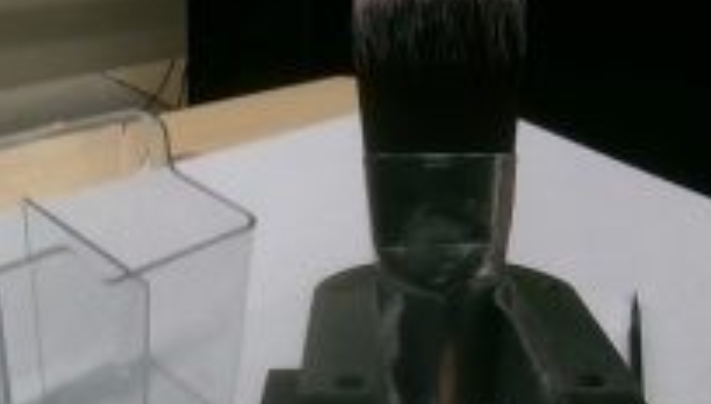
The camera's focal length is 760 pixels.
What's the distance from my viewpoint to the spot at pixel (60, 262)?
[A] 27.3 centimeters [B] 17.4 centimeters [C] 11.1 centimeters [D] 42.9 centimeters
=> B
Quick one: depth of the spot at pixel (409, 151)?
[A] 16.0 centimeters [B] 2.1 centimeters [C] 8.1 centimeters [D] 4.1 centimeters
=> C
From where the camera stands, is the spot at pixel (569, 391) or the spot at pixel (622, 95) closer?
[A] the spot at pixel (569, 391) [B] the spot at pixel (622, 95)
=> A
The spot at pixel (270, 43) and the spot at pixel (615, 325): which one is nearer to the camera?
[A] the spot at pixel (615, 325) [B] the spot at pixel (270, 43)
=> A
Along the viewing direction, how far away is the spot at pixel (266, 297)?
[A] 17.8 centimeters [B] 34.1 centimeters
=> B
Measure how far the spot at pixel (409, 151) and the spot at pixel (266, 297) are from each other.
[A] 12.7 centimeters [B] 57.0 centimeters [C] 26.9 centimeters
=> C
